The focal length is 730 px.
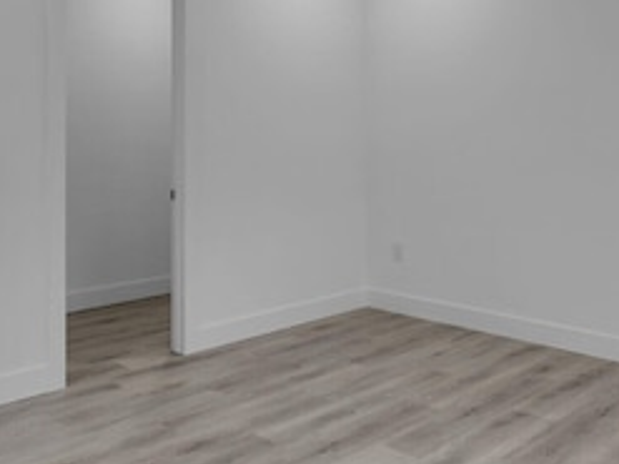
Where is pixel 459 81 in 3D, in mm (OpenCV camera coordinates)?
(971, -974, 4546)

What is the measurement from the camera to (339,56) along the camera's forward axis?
16.1 feet

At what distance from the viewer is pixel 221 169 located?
4311 millimetres

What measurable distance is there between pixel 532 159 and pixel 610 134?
19.8 inches

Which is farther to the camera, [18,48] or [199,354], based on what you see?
[199,354]

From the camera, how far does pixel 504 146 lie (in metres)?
4.37

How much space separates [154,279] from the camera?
5788 mm

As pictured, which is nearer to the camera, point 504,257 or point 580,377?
point 580,377

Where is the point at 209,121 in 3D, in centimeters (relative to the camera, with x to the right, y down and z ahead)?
(-57, -65, 421)

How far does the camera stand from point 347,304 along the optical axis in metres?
5.14

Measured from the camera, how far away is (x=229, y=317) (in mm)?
4454

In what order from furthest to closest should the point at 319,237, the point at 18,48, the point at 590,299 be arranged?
the point at 319,237, the point at 590,299, the point at 18,48

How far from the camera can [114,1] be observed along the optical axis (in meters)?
5.33

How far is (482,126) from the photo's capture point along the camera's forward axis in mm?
4465

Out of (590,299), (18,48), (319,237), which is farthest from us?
(319,237)

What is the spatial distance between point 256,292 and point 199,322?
0.45 metres

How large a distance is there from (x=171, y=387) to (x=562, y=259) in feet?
7.37

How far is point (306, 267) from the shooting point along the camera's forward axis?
4.87m

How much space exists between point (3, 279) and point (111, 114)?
225cm

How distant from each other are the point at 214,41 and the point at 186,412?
2.05 m

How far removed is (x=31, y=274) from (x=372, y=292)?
8.01 feet

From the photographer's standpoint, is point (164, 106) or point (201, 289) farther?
point (164, 106)

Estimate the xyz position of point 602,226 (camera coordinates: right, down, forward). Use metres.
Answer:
(1.63, -0.04, 3.98)
